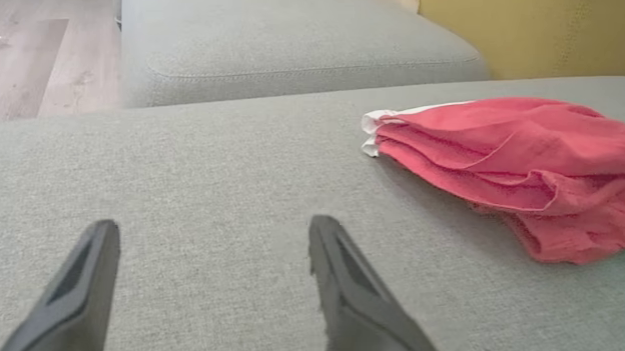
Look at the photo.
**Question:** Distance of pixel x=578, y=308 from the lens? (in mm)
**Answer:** 276 millimetres

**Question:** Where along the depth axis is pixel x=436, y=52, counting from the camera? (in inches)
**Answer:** 31.3 inches

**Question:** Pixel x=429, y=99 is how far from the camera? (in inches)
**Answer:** 20.0 inches

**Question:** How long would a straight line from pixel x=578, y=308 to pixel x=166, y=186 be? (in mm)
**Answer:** 245 millimetres

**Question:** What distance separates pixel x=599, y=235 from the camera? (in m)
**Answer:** 0.295 metres

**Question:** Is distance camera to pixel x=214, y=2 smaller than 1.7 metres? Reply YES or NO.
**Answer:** YES

